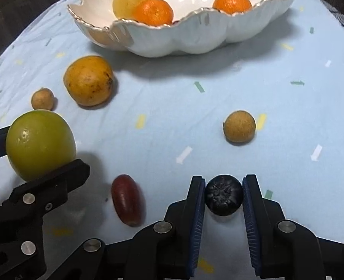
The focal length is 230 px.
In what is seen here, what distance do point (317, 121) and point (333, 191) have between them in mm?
61

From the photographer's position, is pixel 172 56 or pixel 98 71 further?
pixel 172 56

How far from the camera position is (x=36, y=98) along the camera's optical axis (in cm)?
21.2

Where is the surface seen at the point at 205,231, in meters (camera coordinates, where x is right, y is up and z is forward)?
(0.019, -0.056, 0.135)

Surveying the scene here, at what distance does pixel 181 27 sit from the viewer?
166 mm

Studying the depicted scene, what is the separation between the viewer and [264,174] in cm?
14.8

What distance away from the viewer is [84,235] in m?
0.146

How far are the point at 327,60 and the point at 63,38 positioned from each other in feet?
1.200

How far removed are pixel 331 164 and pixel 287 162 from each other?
0.034 m

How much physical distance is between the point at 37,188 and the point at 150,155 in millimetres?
88

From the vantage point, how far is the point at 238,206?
11.3cm

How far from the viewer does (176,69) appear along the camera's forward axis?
228mm

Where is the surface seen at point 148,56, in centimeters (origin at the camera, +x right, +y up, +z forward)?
(-2.4, 7.8, 21.5)

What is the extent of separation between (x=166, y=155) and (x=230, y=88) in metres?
0.082

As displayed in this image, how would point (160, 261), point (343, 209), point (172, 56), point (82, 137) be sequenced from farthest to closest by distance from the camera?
1. point (172, 56)
2. point (82, 137)
3. point (343, 209)
4. point (160, 261)

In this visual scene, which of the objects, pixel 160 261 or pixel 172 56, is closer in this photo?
pixel 160 261

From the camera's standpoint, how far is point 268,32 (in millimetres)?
239

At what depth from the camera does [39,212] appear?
0.103m

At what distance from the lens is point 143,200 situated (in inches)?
6.12

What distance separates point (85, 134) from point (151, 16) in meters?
0.140

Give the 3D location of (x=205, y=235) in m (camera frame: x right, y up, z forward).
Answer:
(0.018, -0.058, 0.134)

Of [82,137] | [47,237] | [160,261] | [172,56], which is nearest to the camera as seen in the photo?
[160,261]

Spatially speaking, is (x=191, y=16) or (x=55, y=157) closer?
(x=55, y=157)
